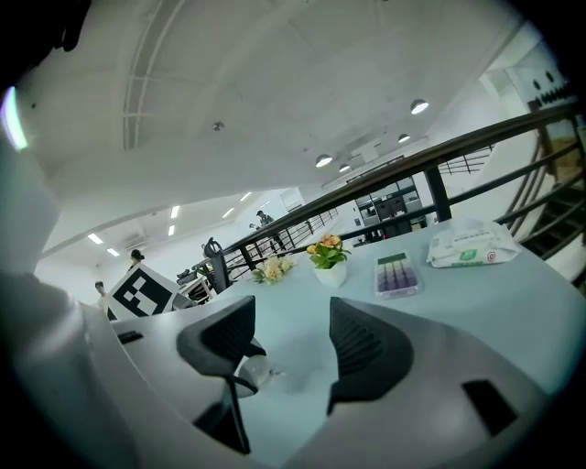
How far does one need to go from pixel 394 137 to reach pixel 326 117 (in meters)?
3.08

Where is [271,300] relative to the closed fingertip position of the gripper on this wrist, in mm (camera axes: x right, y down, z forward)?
(-70, 186, 331)

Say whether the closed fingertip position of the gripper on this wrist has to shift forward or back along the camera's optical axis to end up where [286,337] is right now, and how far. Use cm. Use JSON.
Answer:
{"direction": "forward", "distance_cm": 14.6}

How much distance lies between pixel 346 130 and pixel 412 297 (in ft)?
17.79

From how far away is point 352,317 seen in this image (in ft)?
0.23

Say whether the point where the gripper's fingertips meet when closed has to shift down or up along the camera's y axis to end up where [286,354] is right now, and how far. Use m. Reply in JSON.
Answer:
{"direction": "down", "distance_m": 0.179}

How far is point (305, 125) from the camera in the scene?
3222 mm

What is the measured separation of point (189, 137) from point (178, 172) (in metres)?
0.78

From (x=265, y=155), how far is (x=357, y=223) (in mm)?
5241

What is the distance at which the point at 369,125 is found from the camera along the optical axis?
3.95 meters

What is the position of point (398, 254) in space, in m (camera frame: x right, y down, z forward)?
(0.273, 0.061, 0.307)

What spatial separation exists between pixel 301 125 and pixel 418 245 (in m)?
4.07

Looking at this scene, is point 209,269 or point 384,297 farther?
point 209,269

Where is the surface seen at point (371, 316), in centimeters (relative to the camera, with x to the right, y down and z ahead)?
(4.2, 4.7, 6.3)

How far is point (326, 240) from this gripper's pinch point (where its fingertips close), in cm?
26.6

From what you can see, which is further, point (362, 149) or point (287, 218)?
point (362, 149)

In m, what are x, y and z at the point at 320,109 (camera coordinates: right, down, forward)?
(0.666, -3.111, 2.831)

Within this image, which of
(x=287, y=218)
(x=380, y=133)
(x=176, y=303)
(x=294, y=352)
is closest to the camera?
(x=176, y=303)

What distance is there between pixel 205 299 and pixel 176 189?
220.1 centimetres

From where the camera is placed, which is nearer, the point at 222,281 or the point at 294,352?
the point at 294,352

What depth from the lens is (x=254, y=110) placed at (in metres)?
2.21

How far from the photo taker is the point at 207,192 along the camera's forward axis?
2.42m

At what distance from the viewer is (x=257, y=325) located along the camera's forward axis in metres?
0.33

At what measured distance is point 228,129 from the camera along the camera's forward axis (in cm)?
235.8

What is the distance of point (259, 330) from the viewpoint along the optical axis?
0.31 meters

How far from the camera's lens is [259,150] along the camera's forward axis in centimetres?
337.2

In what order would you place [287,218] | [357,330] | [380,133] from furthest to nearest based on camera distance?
[380,133] > [287,218] > [357,330]
